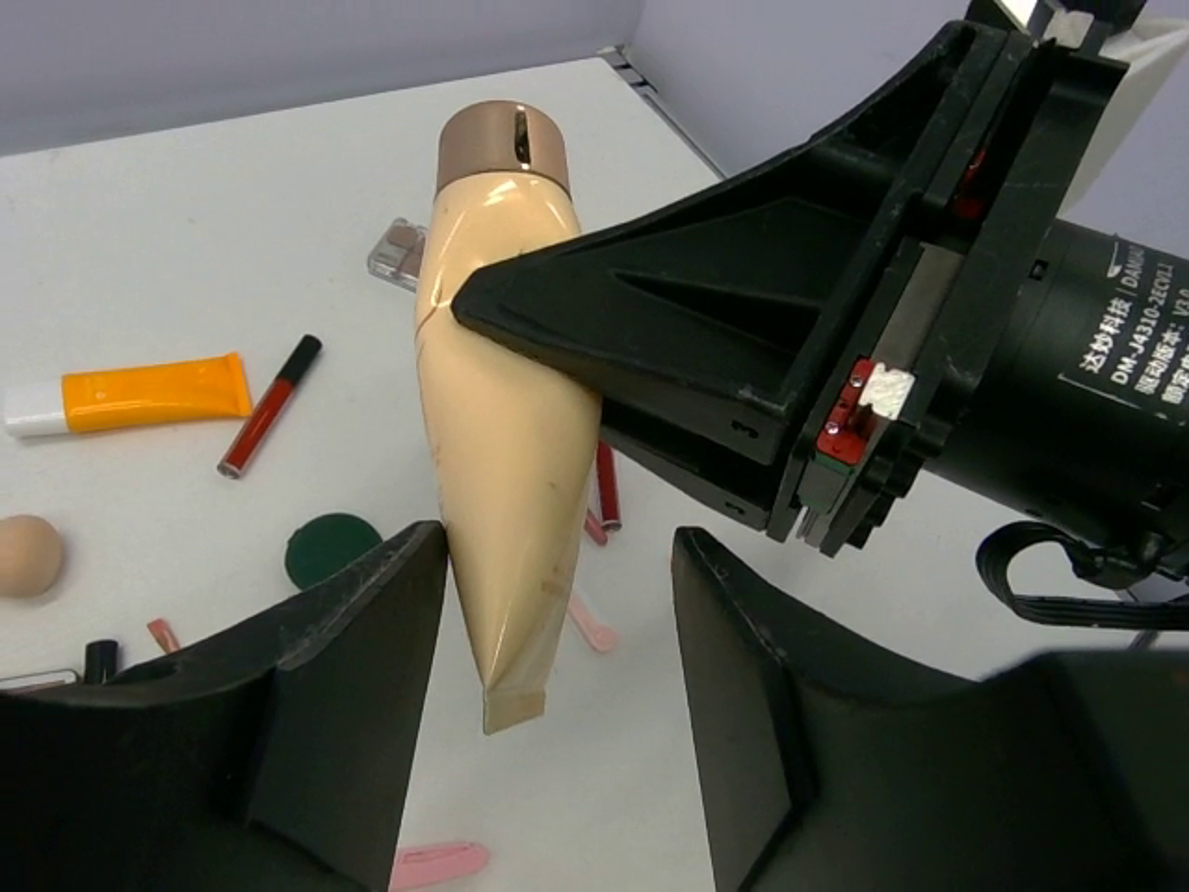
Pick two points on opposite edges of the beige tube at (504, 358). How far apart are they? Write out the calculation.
Physical span ≈ 14.1 cm
Edge pixels: (475, 104), (545, 702)
Apparent span = √((545 - 475)² + (702 - 104)²) = 602 px
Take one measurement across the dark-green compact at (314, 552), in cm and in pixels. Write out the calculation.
Physical span ≈ 4.7 cm
Edge pixels: (286, 571), (362, 521)
Apparent span = √((362 - 286)² + (571 - 521)²) = 91 px
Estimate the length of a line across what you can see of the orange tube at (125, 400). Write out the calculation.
Physical span ≈ 3.3 cm
Edge pixels: (122, 369), (128, 428)
Apparent span = √((128 - 122)² + (428 - 369)²) = 59 px
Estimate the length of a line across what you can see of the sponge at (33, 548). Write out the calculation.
Physical span ≈ 3.8 cm
Edge pixels: (33, 515), (33, 597)
Apparent span = 597 - 515 = 82 px
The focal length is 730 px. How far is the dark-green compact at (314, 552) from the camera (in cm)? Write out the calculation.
Depth = focal length × physical span / apparent span = 730 × 4.7 / 91 = 37.7 cm
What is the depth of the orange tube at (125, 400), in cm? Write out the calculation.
Depth = focal length × physical span / apparent span = 730 × 3.3 / 59 = 40.8 cm
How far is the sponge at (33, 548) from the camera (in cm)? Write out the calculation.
Depth = focal length × physical span / apparent span = 730 × 3.8 / 82 = 33.8 cm
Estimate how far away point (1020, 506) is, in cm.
14.4
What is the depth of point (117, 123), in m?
0.53
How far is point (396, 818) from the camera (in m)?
0.12
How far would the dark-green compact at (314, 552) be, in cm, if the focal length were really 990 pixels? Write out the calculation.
Depth = focal length × physical span / apparent span = 990 × 4.7 / 91 = 51.1 cm
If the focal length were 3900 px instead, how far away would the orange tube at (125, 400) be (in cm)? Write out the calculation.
Depth = focal length × physical span / apparent span = 3900 × 3.3 / 59 = 218.1 cm
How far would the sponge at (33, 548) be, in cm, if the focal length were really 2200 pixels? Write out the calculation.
Depth = focal length × physical span / apparent span = 2200 × 3.8 / 82 = 102.0 cm
